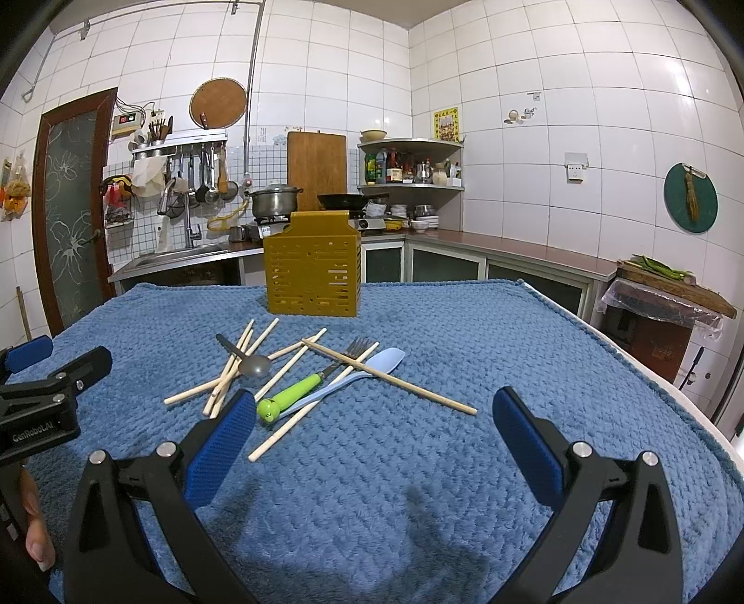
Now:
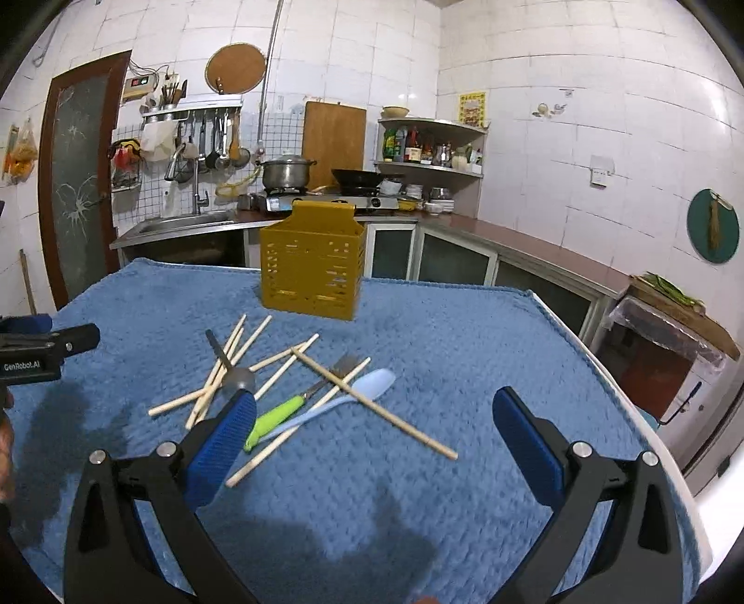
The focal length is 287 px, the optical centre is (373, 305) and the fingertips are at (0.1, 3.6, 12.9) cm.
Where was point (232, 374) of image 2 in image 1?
[248, 364]
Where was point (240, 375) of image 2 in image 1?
[256, 363]
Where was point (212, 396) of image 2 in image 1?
[228, 384]
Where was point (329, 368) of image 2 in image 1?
[341, 352]
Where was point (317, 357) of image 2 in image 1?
[328, 346]
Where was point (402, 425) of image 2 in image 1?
[420, 391]
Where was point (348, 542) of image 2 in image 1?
[381, 500]
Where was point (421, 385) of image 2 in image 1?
[431, 360]
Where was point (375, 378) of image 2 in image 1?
[386, 355]
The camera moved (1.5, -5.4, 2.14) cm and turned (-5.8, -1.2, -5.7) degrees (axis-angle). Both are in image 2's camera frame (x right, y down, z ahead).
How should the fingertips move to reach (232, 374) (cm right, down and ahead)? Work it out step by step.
Same point in image 1: (248, 364)
Lens distortion: too large to triangulate
Depth ≈ 26.6 cm
Right of the camera ≈ -14.6 cm
Down from the camera ≈ 7.2 cm
From the fingertips = (right, down, depth) - fingertips = (-14.6, 7.2, 26.6) - (0.1, 3.6, 12.9) = (-14.7, 3.6, 13.7) cm
Is that point where the fingertips would close? no
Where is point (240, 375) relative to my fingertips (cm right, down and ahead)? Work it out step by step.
Same point in image 1: (256, 363)
Lens distortion: too large to triangulate
Depth ≈ 26.5 cm
Right of the camera ≈ -13.6 cm
Down from the camera ≈ 7.2 cm
From the fingertips = (right, down, depth) - fingertips = (-13.6, 7.2, 26.5) - (0.1, 3.6, 12.9) = (-13.7, 3.6, 13.6) cm
Is that point where the fingertips would close? no
